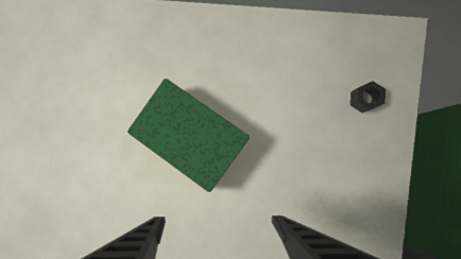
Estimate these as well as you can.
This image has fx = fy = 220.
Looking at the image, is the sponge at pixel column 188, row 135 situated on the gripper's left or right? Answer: left
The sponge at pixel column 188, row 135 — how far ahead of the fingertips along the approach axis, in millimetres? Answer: 99 millimetres
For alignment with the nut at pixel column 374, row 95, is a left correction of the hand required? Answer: no
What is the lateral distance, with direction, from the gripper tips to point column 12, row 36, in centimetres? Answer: left: 23.8 centimetres
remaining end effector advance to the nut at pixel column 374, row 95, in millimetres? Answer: 124 millimetres
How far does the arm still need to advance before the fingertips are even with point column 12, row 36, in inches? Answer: 7.8 inches
